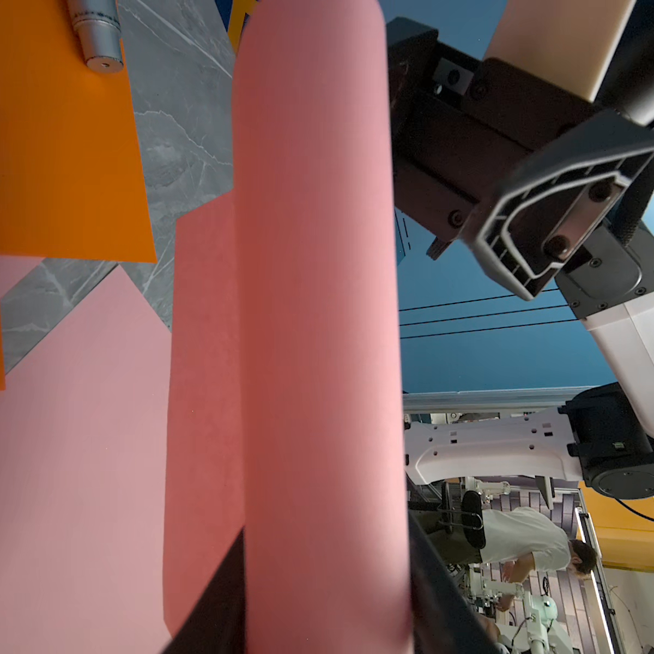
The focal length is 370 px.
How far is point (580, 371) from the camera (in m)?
0.749
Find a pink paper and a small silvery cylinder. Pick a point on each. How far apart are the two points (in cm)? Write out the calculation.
Pink paper: at (4, 555), depth ~ 19.9 cm
Small silvery cylinder: at (106, 53), depth ~ 26.7 cm
Offset in the image plane ~ 30.3 cm
Depth offset = 26.7 - 19.9 = 6.8 cm
Total distance = sqrt(offset in the image plane**2 + depth offset**2) = sqrt(30.3**2 + 6.8**2) = 31.1 cm
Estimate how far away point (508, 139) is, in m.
0.161
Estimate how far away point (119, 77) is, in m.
0.300
